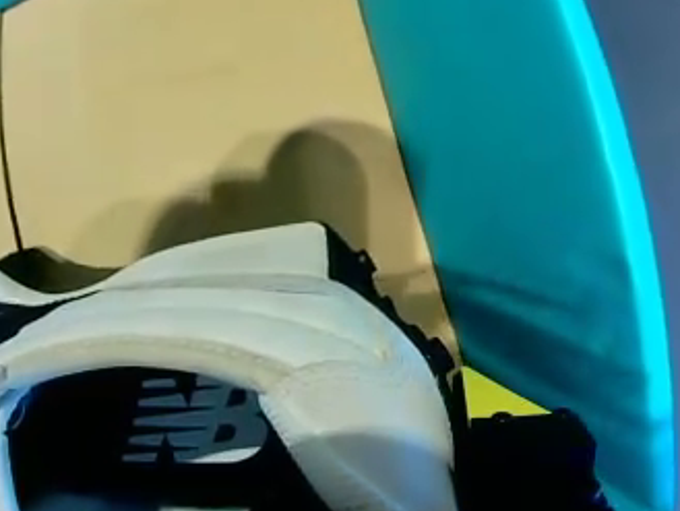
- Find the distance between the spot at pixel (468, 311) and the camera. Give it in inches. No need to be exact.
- About 7 in.
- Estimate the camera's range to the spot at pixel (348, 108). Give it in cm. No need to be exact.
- It's about 20 cm away.
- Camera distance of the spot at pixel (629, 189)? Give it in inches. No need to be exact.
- About 3 in from the camera.
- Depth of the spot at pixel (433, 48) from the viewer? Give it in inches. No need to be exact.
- Approximately 5 in.
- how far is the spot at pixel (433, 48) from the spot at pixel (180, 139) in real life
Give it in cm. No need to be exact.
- approx 12 cm
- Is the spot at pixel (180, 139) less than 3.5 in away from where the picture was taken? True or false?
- false
